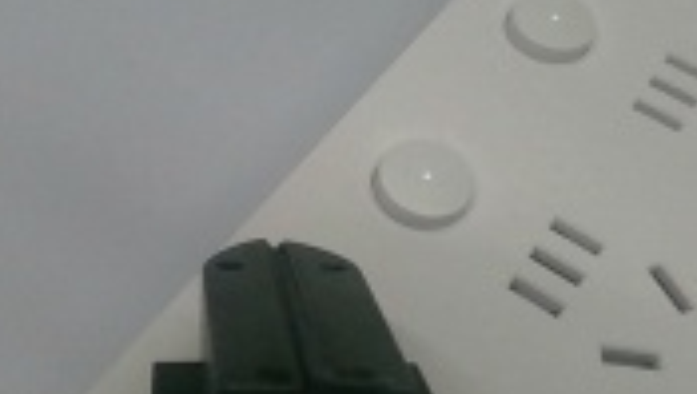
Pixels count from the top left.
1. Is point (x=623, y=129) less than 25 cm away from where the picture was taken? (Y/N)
Y.
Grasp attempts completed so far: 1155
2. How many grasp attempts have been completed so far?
1155 attempts
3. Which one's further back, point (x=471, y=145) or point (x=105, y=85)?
Point (x=105, y=85).
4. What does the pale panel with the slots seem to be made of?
White plastic
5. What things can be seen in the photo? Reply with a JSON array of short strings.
["white panel with socket slots", "clear round bumps", "dark gripper jaws", "plain grey surface"]
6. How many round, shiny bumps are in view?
Two
